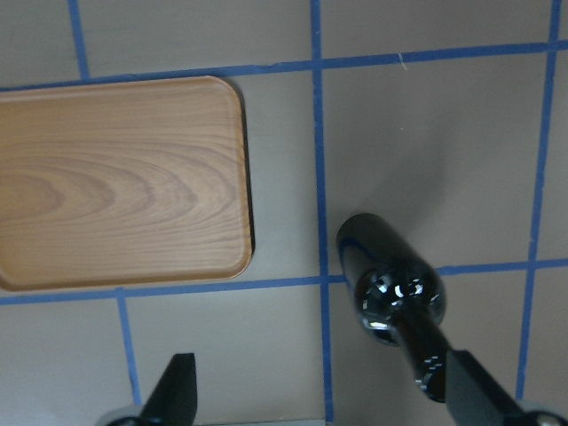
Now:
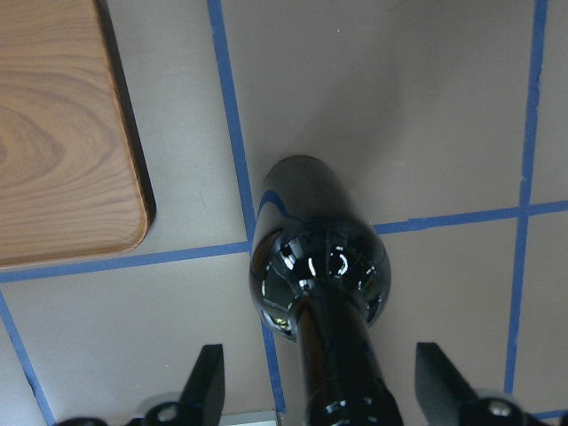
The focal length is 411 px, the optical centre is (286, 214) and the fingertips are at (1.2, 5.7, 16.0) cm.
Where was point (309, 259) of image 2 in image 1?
[396, 287]
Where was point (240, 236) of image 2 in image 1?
[314, 271]
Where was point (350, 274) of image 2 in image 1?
[424, 296]
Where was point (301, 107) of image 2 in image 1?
[371, 179]
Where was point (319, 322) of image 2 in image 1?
[411, 324]
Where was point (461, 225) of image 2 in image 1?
[484, 273]
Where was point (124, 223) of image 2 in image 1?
[231, 256]
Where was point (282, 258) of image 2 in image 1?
[377, 286]
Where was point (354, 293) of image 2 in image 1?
[428, 306]
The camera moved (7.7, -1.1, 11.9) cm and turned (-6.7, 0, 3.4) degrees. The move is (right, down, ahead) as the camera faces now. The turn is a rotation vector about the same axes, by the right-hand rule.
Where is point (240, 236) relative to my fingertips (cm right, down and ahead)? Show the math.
Same point in image 1: (314, 271)
Lens distortion: small
With the camera's turn undone = (314, 271) rotated by (6.7, 0, -3.4) degrees = (316, 221)
Parallax in x = 316 - 240 = 76 px
Pixels from centre = 316 - 286 = 30 px
Depth = (focal length × move right - pixels from centre × move ahead) / parallax = (411 × 7.7 - 30 × 11.9) / 76 = (3164.7 - 357) / 76 = 2807.7 / 76 = 36.9 cm
Right of the camera = (x - centre x) × depth / focal length = (240 - 286) × 36.9 / 411 = -4.1 cm
Down from the camera = (y - centre y) × depth / focal length = (236 - 214) × 36.9 / 411 = 2.0 cm
Offset = (right, down, depth) - fingertips = (-4.1, 2.0, 36.9) - (1.2, 5.7, 16.0) = (-5.3, -3.7, 20.9) cm
Would closing now pinch that exact spot? no
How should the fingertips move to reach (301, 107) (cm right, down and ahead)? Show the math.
Same point in image 1: (371, 179)
Lens distortion: small
With the camera's turn undone = (371, 179) rotated by (6.7, 0, -3.4) degrees = (369, 125)
Parallax in x = 369 - 301 = 68 px
Pixels from centre = 369 - 286 = 83 px
Depth = (focal length × move right - pixels from centre × move ahead) / parallax = (411 × 7.7 - 83 × 11.9) / 68 = (3164.7 - 987.7) / 68 = 2177 / 68 = 32.0 cm
Right of the camera = (x - centre x) × depth / focal length = (301 - 286) × 32.0 / 411 = 1.2 cm
Down from the camera = (y - centre y) × depth / focal length = (107 - 214) × 32.0 / 411 = -8.3 cm
Offset = (right, down, depth) - fingertips = (1.2, -8.3, 32.0) - (1.2, 5.7, 16.0) = (0.0, -14.0, 16.0) cm
Would closing now pinch that exact spot? no
